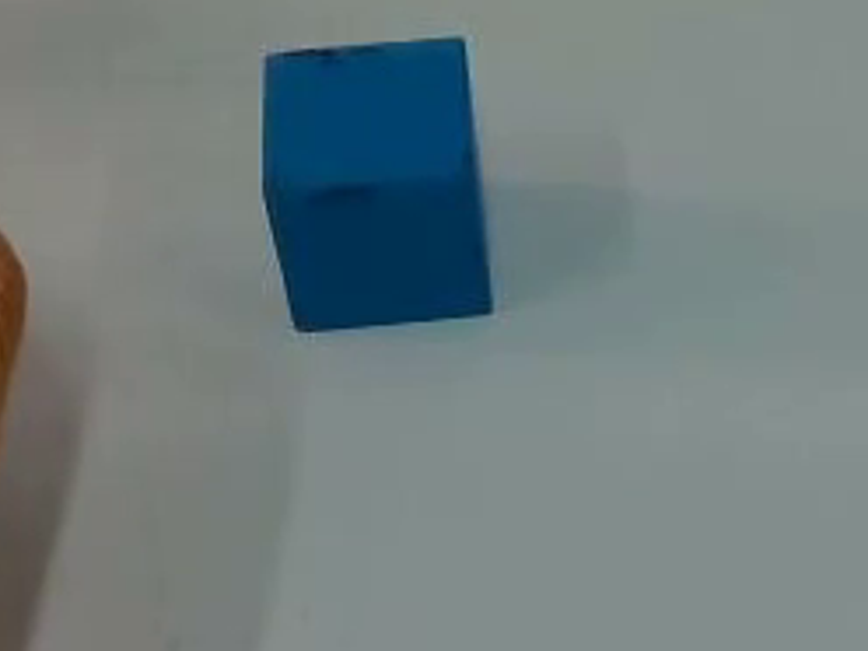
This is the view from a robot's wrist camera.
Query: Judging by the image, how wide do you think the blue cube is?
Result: approx. 5.1 centimetres
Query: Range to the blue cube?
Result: approx. 49.4 centimetres
